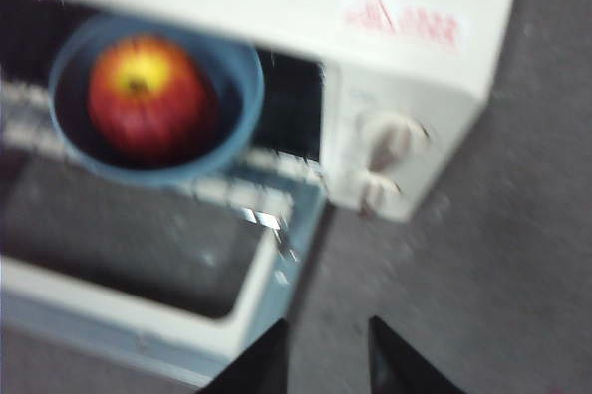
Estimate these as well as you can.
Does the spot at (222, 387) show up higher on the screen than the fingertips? No.
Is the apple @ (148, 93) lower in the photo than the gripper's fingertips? No.
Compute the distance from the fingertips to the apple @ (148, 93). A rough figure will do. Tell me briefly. Measured from the fingertips, the apple @ (148, 93) is 19 cm away.
